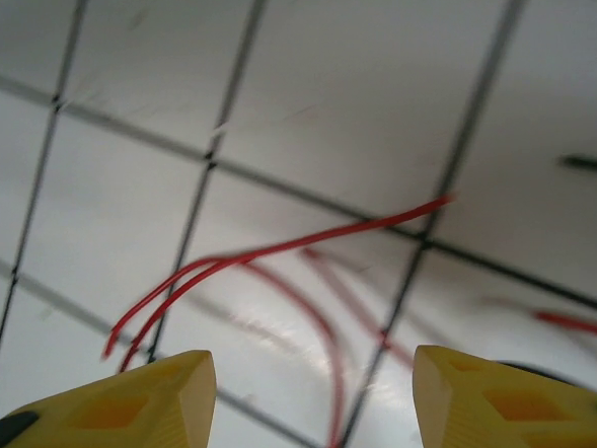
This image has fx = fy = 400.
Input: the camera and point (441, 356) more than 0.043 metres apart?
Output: yes
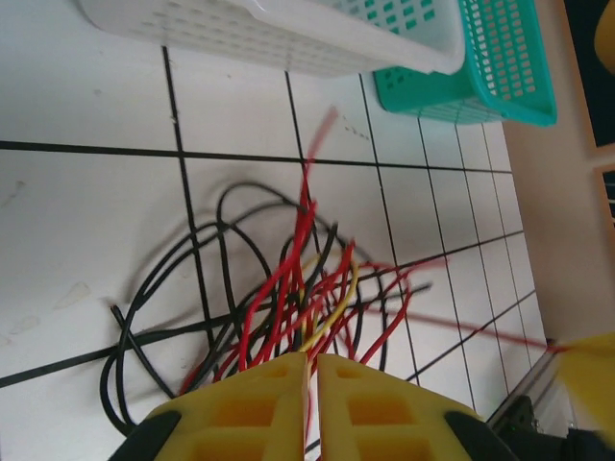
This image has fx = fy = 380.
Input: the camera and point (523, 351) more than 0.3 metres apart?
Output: yes
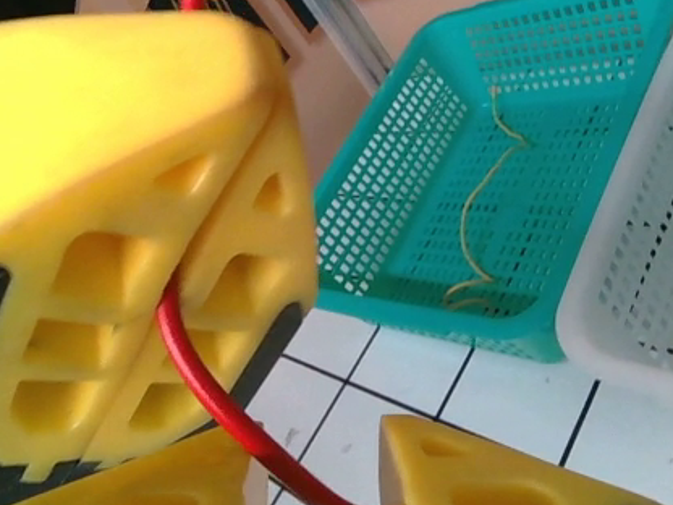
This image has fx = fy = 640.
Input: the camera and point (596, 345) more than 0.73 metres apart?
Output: no
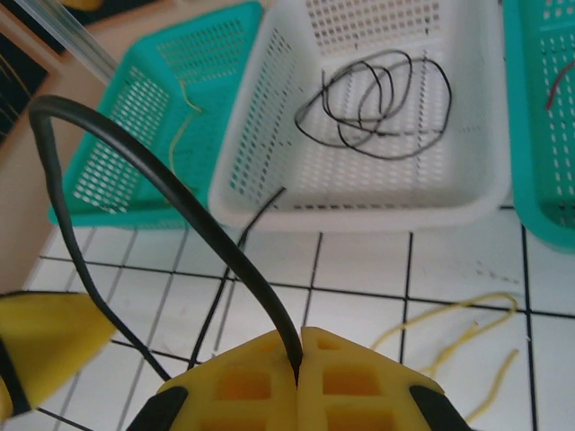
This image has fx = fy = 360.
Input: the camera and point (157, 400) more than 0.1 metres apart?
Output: no
